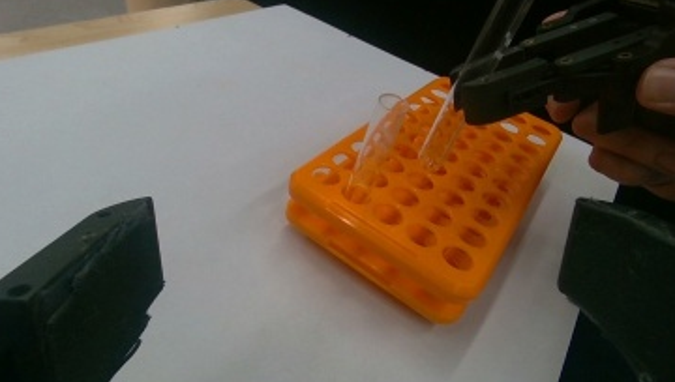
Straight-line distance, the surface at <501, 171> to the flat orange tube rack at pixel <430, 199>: 3 inches.
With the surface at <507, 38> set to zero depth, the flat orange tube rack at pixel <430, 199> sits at 2 inches.
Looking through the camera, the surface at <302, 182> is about 10 inches away.
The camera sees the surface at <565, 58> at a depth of 8 inches.
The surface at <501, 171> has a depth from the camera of 12 inches.
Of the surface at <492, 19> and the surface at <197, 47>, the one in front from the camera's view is the surface at <492, 19>.
